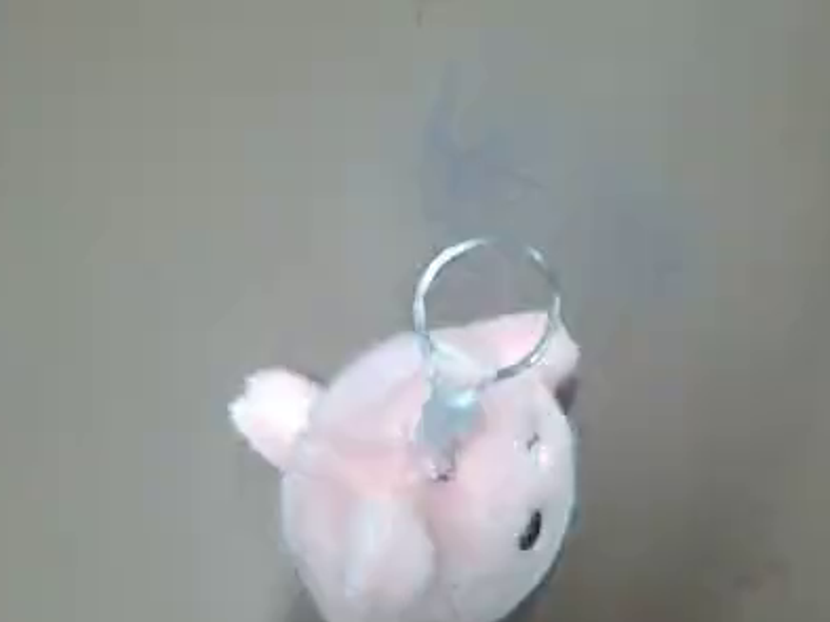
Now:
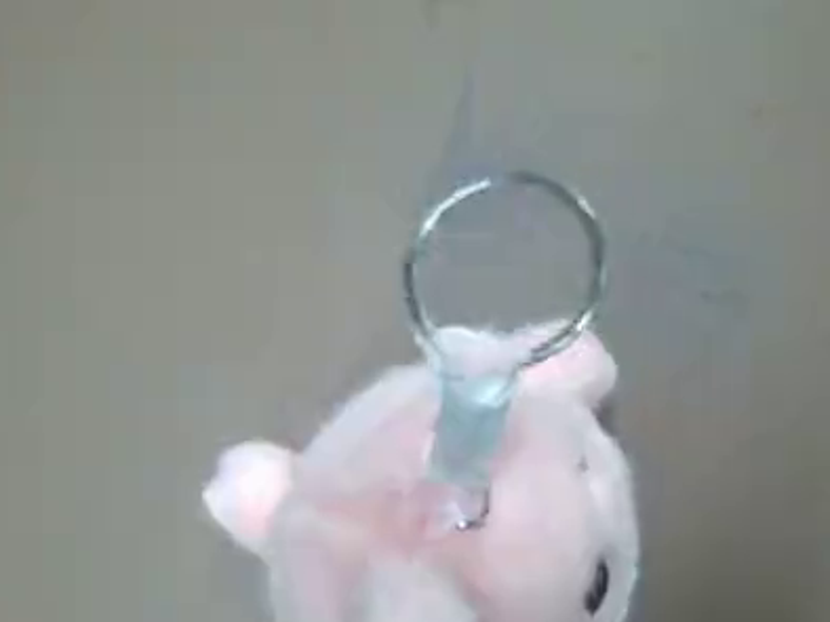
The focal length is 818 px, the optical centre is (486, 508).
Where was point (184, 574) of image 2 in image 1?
[213, 478]
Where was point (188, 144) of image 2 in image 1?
[224, 115]
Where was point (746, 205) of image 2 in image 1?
[689, 194]
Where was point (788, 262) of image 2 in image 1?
[720, 243]
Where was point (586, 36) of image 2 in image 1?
[564, 41]
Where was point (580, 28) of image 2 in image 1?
[560, 33]
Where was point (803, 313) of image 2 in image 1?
[730, 286]
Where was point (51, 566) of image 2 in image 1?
[102, 466]
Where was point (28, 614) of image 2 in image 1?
[83, 505]
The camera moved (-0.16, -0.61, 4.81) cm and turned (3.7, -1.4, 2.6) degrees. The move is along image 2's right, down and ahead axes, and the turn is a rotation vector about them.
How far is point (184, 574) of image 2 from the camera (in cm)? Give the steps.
In image 1: (213, 478)
Lens distortion: small
With the camera's turn undone = (213, 478) rotated by (-3.7, 1.4, -2.6) degrees = (235, 543)
Parallax in x = 235 − 184 = 51 px
Pixels from centre = 235 − 486 = -251 px
Depth = (focal length × move right − pixels from centre × move ahead) / parallax = (818 × (-0.16) − (-251) × 4.81) / 51 = (-130.88 − (-1207.31)) / 51 = 1076.43 / 51 = 21.1 cm
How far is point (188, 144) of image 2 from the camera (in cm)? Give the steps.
In image 1: (224, 115)
Lens distortion: small
With the camera's turn undone = (224, 115) rotated by (-3.7, 1.4, -2.6) degrees = (237, 192)
Parallax in x = 237 − 188 = 49 px
Pixels from centre = 237 − 486 = -249 px
Depth = (focal length × move right − pixels from centre × move ahead) / parallax = (818 × (-0.16) − (-249) × 4.81) / 49 = (-130.88 − (-1197.69)) / 49 = 1066.81 / 49 = 21.8 cm
